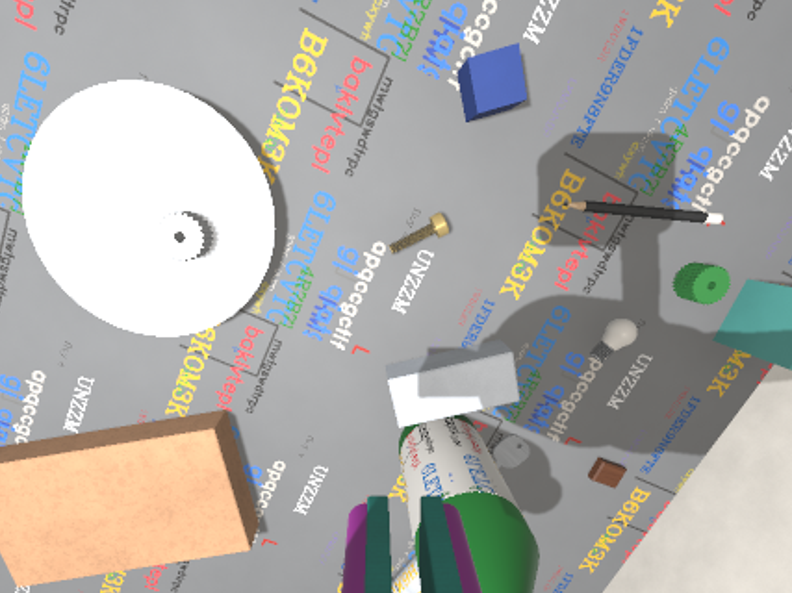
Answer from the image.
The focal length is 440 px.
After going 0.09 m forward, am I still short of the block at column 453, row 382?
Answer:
yes
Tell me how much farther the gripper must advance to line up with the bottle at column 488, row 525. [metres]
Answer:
0.095
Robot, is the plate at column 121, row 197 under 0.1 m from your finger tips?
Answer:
no
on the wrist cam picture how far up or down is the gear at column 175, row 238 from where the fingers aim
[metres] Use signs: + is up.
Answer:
0.062
